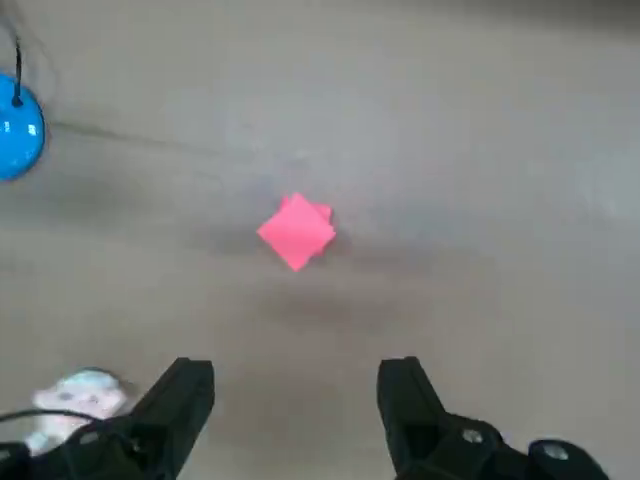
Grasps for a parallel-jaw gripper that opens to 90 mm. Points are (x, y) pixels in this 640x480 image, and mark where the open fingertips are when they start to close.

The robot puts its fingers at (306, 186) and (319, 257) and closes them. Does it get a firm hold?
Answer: Yes

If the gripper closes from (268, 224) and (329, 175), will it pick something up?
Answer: No

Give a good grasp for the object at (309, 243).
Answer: [[272, 254], [324, 204]]

